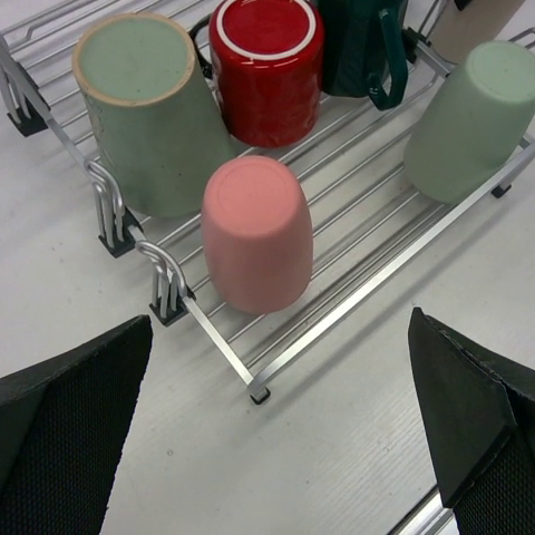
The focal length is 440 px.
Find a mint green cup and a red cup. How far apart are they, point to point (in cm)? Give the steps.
Mint green cup: pixel (164, 139), depth ≈ 27.3 cm
Red cup: pixel (265, 41), depth ≈ 29.6 cm
Gap in the image plane ≈ 9.7 cm
Depth gap = 29.6 − 27.3 = 2.3 cm
Total distance = √(gap in the image plane² + depth gap²) = √(9.7² + 2.3²) = 10.0 cm
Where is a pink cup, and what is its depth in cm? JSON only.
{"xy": [258, 240], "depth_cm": 22.8}
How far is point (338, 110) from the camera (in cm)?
43.8
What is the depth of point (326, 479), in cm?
33.1
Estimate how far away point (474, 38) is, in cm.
43.0
